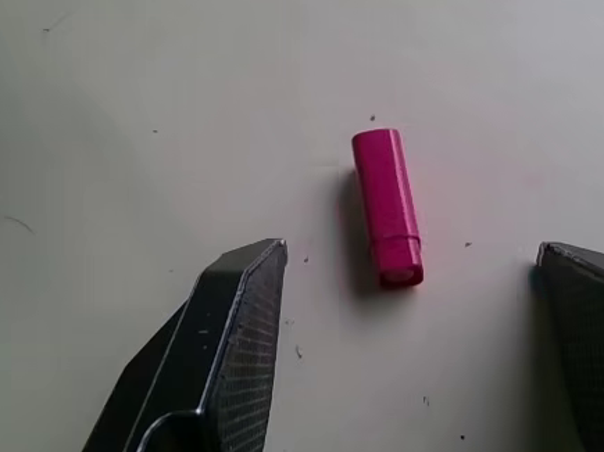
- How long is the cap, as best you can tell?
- 3 cm
